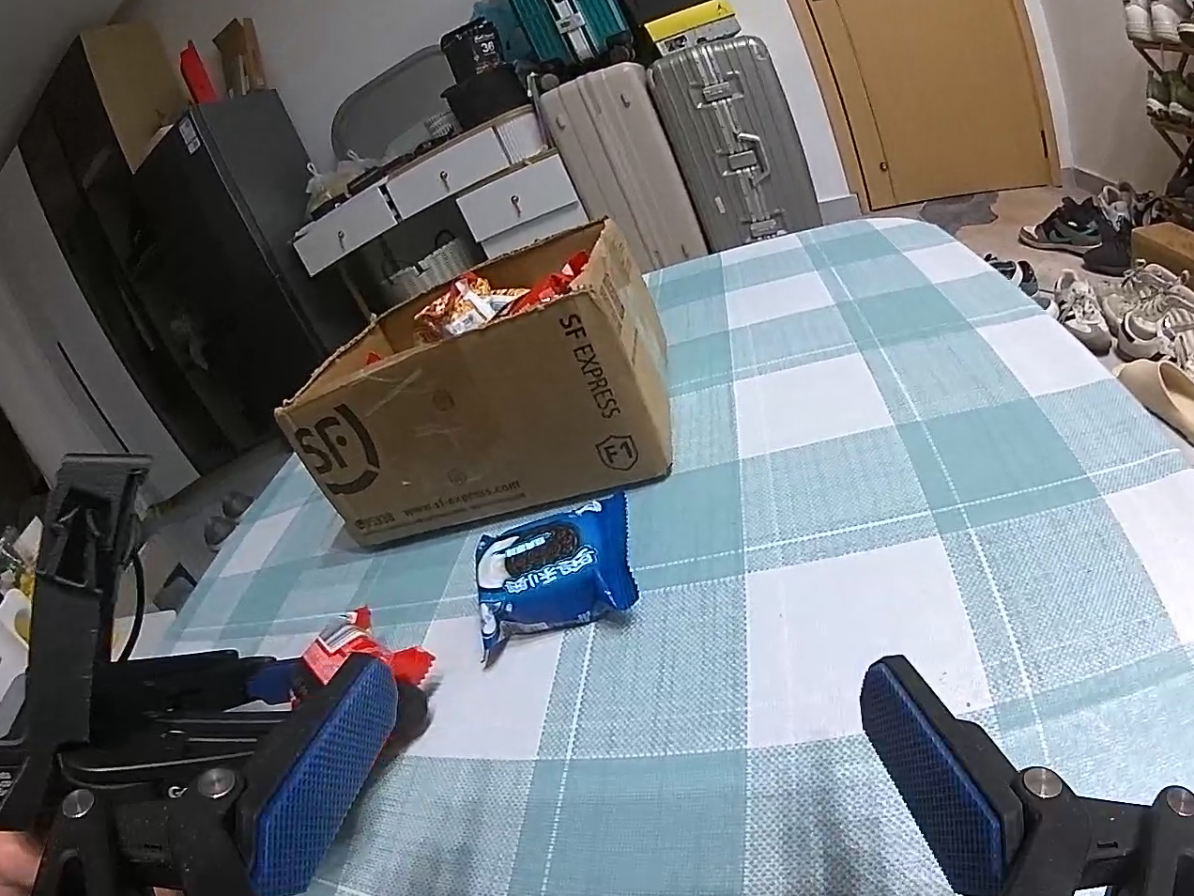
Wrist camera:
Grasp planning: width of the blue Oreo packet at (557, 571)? 60 millimeters
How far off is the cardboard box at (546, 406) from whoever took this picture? 254 millimeters
